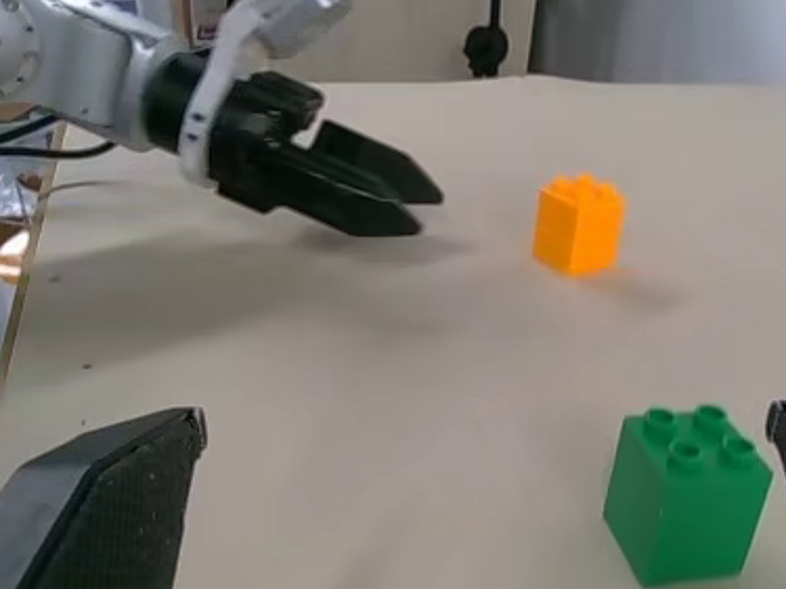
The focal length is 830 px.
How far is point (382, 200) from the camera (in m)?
0.395
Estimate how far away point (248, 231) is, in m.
0.426
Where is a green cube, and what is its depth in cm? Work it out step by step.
Pixel: (690, 491)
Edge pixels: (684, 412), (692, 582)
Span in pixels = sqrt((692 - 684)^2 + (582 - 412)^2) = 170 px
Physical span ≈ 4.7 cm
Distance from the camera = focal length * physical span / span in pixels = 830 * 4.7 / 170 = 22.9 cm
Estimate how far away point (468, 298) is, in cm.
37.6
